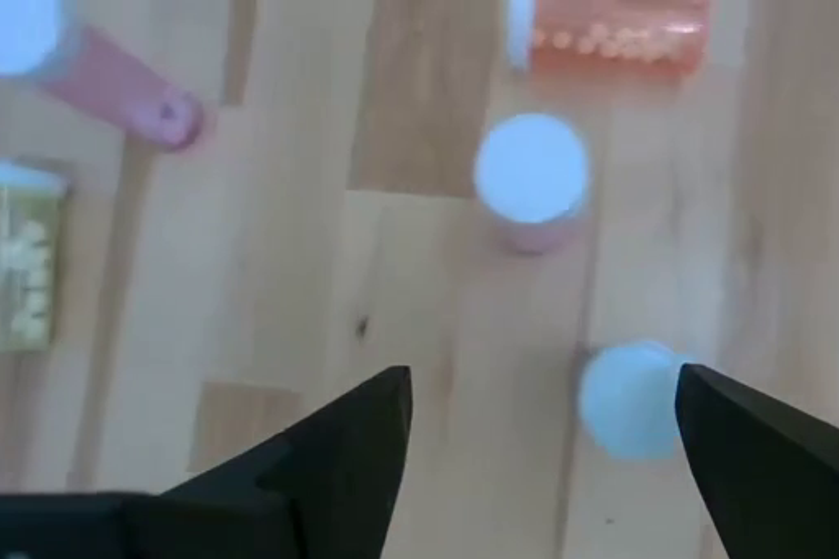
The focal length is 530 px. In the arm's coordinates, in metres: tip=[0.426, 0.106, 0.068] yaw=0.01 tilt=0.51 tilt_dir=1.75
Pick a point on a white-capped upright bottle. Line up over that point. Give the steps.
White-capped upright bottle: at (530, 169)
Where the gripper would land: (548, 380)
Gap right in the image ≈ -0.004 m
Gap up in the image ≈ 0.049 m
Image right, in the arm's axes = (cos(yaw), sin(yaw)) = (cos(0.01), sin(0.01)) = (1.000, 0.010)
Image up, in the arm's axes = (-sin(yaw), cos(yaw)) = (-0.010, 1.000)
Move = gap right × image right + gap up × image up = -0.004 × (1.000, 0.010) + 0.049 × (-0.010, 1.000) = (-0.004, 0.049) m
Target = tip + move = (0.426, 0.106) + (-0.004, 0.049) = (0.422, 0.155) m
Distance to move = √((-0.004)² + 0.049²) = 0.049 m
Lined up before moving (within 0.02 m)? 0.049 ≥ 0.02, so no
